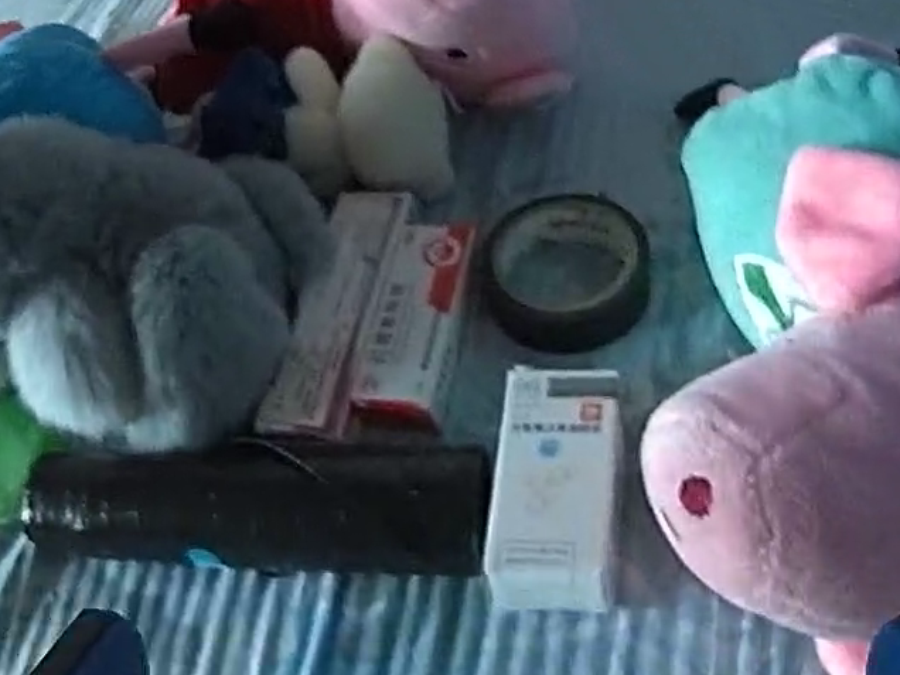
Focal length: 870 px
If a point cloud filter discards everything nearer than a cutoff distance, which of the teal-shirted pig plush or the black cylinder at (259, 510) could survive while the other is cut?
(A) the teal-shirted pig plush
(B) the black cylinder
B
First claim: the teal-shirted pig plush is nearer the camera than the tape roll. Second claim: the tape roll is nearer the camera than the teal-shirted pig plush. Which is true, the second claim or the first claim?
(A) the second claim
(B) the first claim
B
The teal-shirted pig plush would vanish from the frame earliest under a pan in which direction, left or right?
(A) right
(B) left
B
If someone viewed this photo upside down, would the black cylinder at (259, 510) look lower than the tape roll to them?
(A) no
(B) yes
A
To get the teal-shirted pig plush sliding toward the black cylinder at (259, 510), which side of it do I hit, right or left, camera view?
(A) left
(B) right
B
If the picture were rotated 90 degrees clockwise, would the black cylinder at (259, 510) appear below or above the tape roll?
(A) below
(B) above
B
